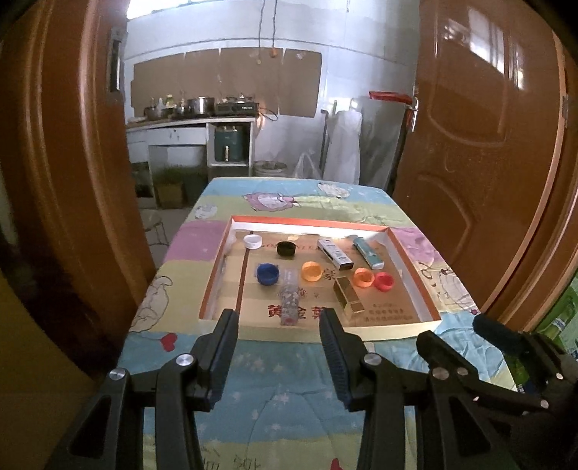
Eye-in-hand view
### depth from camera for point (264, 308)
Roughly 28.1cm.

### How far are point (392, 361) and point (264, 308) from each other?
Looks like 17.0cm.

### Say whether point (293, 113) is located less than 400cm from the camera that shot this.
yes

